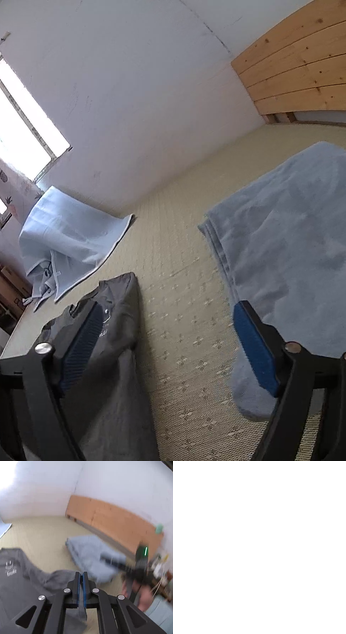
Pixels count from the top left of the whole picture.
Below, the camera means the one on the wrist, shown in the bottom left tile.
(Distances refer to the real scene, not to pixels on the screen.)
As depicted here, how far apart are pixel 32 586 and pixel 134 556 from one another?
0.939 metres

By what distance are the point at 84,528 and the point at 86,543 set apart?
0.663 m

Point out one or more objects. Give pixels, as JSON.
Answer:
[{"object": "grey T-shirt", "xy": [2, 574]}]

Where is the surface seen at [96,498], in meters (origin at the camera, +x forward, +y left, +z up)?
(1.013, -0.153, 0.700)

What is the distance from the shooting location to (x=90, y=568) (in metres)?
0.376

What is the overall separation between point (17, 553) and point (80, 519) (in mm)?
976

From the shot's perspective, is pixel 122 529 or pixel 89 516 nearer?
pixel 122 529

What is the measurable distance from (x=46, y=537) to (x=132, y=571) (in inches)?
25.30

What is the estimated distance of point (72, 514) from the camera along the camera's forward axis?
1.258m

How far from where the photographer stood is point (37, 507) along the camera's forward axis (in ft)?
3.130

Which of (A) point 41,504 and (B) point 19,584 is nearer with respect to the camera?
(B) point 19,584

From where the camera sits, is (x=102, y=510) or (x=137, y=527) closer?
(x=137, y=527)

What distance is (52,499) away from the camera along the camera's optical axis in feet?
3.427

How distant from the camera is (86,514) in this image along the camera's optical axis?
1089mm

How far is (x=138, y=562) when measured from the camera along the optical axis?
0.202 metres

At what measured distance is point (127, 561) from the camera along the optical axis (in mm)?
729

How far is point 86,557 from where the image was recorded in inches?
16.92

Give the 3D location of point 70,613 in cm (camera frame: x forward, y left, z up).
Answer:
(22.8, 5.4, -24.5)
